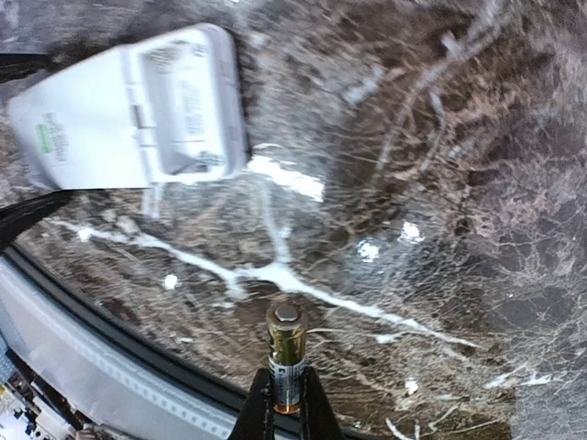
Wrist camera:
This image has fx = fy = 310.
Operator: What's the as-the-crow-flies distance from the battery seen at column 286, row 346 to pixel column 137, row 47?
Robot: 106 millimetres
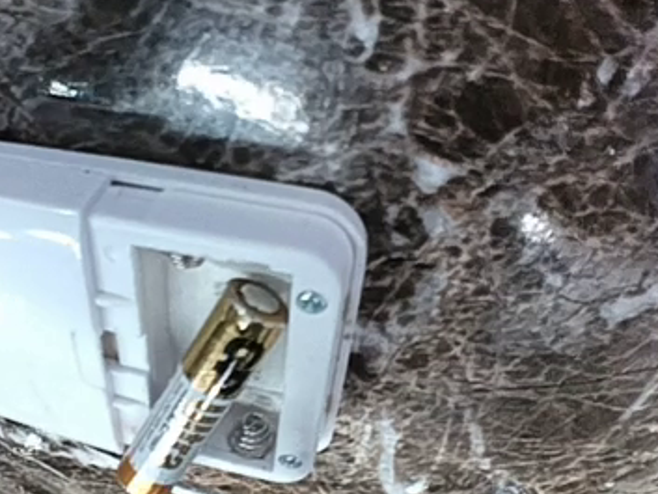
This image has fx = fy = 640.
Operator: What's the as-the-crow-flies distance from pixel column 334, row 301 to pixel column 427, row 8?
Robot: 38 millimetres
